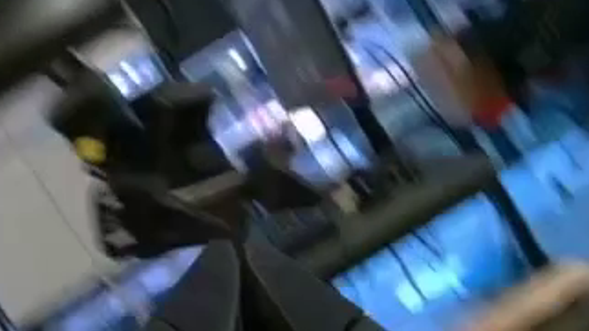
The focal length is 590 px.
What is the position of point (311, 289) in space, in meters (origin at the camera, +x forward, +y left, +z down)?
(0.085, -0.002, 0.017)

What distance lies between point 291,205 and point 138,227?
118 millimetres

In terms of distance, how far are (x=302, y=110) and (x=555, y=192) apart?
209.2 centimetres

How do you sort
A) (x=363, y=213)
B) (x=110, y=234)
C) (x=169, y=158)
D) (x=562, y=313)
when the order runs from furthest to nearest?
(x=363, y=213) > (x=562, y=313) > (x=169, y=158) > (x=110, y=234)

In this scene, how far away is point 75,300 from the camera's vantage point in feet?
10.625

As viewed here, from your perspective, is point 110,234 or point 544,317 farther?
point 544,317

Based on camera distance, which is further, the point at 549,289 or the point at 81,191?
the point at 81,191

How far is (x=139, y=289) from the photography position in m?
3.299

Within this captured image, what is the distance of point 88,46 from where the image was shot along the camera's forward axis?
3.099m

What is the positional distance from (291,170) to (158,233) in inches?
4.48

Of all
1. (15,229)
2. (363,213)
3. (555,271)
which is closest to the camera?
(555,271)

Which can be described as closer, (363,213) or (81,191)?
(363,213)

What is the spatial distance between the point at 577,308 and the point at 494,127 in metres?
1.622

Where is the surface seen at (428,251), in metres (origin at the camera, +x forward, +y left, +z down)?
(1.120, -0.232, 0.154)

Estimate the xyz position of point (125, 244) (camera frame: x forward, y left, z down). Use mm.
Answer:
(402, 118, 55)

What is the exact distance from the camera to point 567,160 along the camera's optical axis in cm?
305.5

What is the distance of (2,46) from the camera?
3021 mm

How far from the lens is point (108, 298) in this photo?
10.744ft

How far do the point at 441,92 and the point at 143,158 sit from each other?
6.491 feet

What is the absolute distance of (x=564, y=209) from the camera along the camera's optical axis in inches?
123.47

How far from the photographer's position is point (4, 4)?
118.11 inches

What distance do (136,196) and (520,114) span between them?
215.1 cm

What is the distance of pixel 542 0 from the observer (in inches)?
90.78
